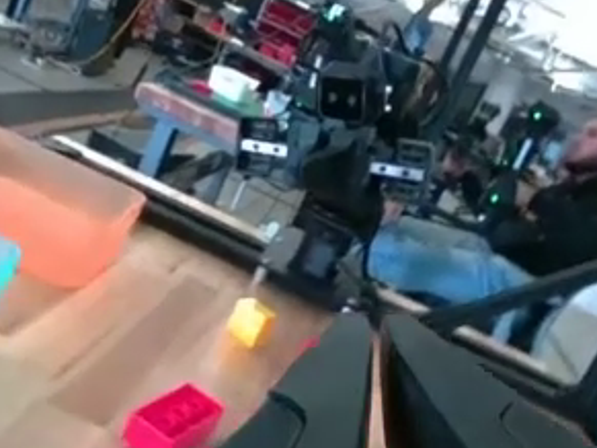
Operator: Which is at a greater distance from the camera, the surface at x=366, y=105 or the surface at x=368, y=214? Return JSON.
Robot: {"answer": "surface at x=368, y=214"}
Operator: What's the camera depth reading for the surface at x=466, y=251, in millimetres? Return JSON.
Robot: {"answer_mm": 2233}
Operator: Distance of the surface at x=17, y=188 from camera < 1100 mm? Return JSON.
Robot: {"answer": true}
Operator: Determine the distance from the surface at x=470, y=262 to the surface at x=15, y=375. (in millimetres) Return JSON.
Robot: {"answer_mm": 1946}
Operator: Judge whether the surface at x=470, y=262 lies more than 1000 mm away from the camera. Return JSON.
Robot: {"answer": true}
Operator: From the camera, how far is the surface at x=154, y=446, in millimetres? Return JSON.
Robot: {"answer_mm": 391}
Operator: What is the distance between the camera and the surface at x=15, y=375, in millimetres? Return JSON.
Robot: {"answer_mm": 424}
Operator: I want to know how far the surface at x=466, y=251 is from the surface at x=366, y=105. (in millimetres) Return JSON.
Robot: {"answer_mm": 1709}
